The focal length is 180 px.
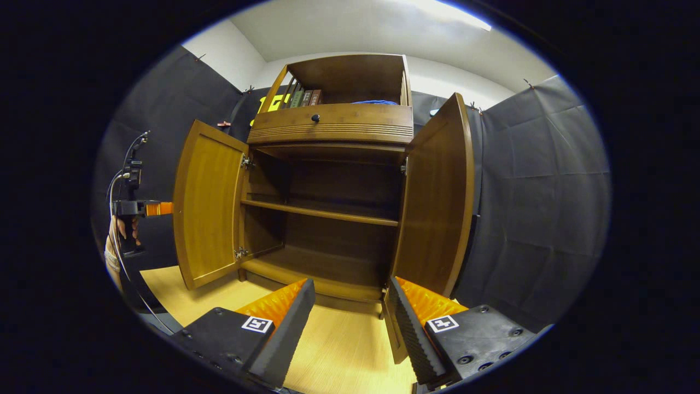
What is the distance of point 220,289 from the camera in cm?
44.7

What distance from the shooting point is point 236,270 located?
21.89 inches

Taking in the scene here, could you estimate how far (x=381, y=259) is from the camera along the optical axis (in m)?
0.835

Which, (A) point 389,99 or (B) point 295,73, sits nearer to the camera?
(B) point 295,73

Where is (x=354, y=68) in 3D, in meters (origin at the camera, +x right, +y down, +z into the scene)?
(0.016, -0.725, 0.613)

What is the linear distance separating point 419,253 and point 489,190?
0.944m

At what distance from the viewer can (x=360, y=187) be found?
806 millimetres

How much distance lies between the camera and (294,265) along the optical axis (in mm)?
663

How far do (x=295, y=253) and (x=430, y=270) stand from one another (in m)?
0.741

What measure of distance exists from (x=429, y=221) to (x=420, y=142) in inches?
7.59

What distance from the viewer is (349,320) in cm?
45.1

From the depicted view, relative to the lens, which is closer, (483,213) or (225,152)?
(225,152)

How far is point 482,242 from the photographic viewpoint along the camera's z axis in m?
0.826

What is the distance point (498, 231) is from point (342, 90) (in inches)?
49.94

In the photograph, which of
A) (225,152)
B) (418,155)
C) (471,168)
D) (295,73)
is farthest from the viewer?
(295,73)

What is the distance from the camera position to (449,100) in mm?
184

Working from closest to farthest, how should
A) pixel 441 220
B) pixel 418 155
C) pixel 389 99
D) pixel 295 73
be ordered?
1. pixel 441 220
2. pixel 418 155
3. pixel 295 73
4. pixel 389 99

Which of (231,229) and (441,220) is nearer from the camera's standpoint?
(441,220)

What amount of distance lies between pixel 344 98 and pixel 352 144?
0.620 metres

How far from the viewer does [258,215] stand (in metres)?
0.656

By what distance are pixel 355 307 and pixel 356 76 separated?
1172mm

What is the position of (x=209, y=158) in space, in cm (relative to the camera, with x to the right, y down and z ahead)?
(-40.8, -13.8, 37.1)

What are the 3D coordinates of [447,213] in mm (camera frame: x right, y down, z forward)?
(122, 17, 199)
